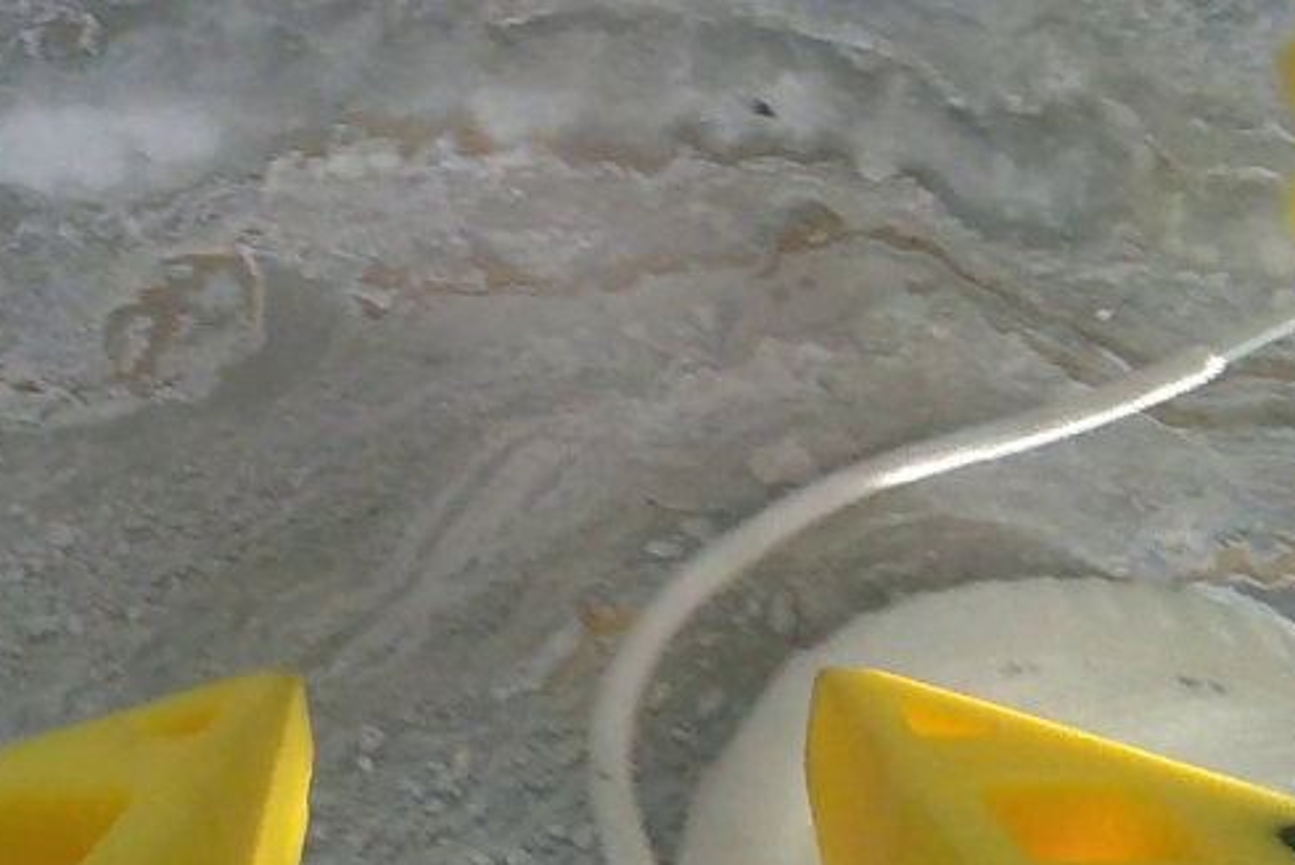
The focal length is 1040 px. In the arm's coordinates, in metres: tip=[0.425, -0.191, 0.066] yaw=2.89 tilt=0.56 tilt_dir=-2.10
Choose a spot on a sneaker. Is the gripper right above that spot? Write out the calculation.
Sneaker: pixel (1113, 644)
Where the gripper would land: (499, 632)
Offset right in the image: about 0.077 m
Offset up in the image: about -0.001 m
Image right, in the arm's axes = (cos(yaw), sin(yaw)) = (cos(2.89), sin(2.89)) = (-0.969, 0.249)
Image up, in the arm's axes = (-sin(yaw), cos(yaw)) = (-0.249, -0.969)
Move = offset right * image right + offset up * image up = 0.077 * (-0.969, 0.249) + (-0.001) * (-0.249, -0.969) = (-0.074, 0.020) m
Goal = tip + move = (0.425, -0.191) + (-0.074, 0.020) = (0.351, -0.171) m
Length of the move = sqrt((-0.074)^2 + 0.020^2) = 0.077 m
Lined up (within 0.02 m)? 0.077 >= 0.02, so no
